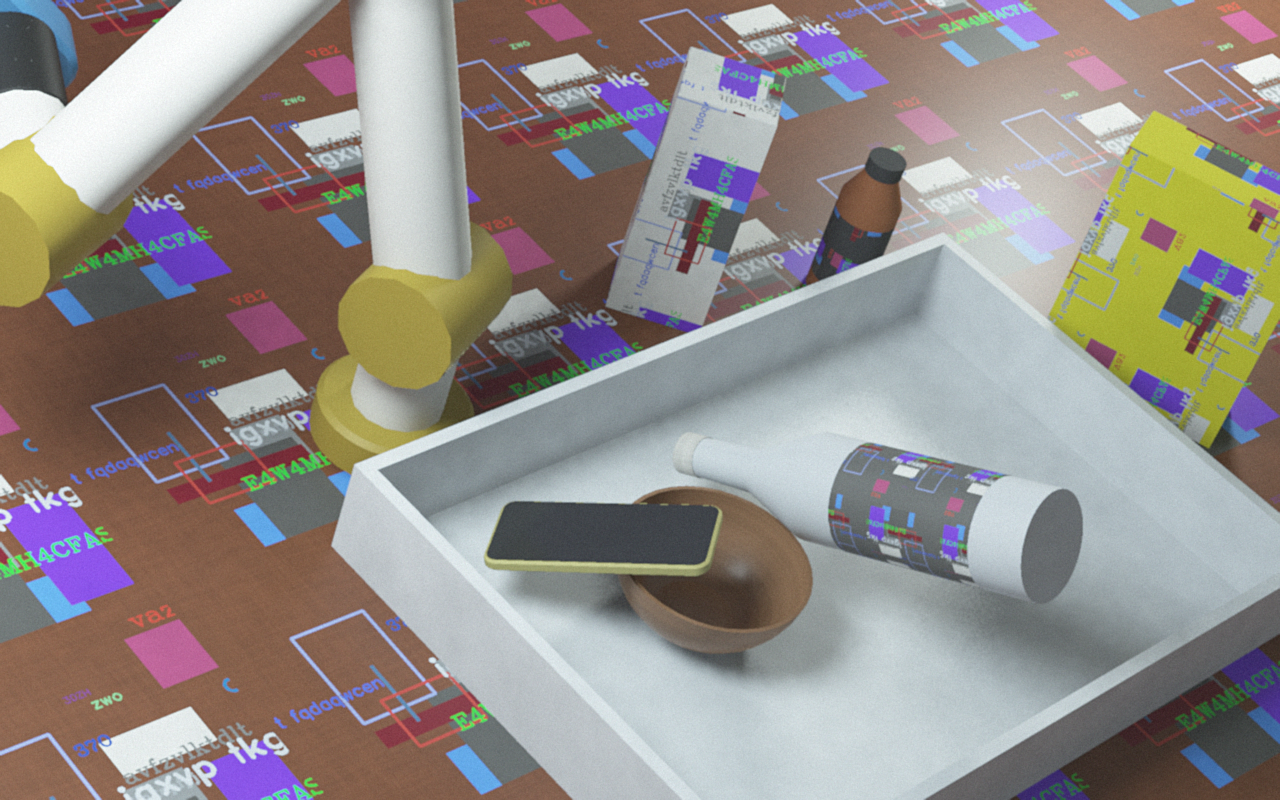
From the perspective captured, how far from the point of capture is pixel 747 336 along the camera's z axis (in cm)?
206.6

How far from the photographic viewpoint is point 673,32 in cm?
246.3

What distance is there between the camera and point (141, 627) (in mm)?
1766

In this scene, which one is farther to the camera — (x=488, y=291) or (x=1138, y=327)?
(x=1138, y=327)

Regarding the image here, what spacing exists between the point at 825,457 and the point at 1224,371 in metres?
0.45

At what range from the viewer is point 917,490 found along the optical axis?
1.83m

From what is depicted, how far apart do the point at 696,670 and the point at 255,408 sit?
360 millimetres

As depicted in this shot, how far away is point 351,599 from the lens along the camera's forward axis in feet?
6.02

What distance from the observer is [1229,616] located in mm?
1949

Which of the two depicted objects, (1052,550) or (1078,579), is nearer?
(1052,550)

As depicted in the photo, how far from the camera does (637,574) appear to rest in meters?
1.91

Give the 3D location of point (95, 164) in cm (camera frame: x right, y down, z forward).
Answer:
(-32.6, -14.1, 168.0)

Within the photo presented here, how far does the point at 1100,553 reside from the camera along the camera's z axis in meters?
2.08

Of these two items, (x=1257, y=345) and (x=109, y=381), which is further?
(x=1257, y=345)

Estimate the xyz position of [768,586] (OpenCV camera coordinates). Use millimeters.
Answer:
(88, 128, 1920)

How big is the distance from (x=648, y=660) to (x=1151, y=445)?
471mm
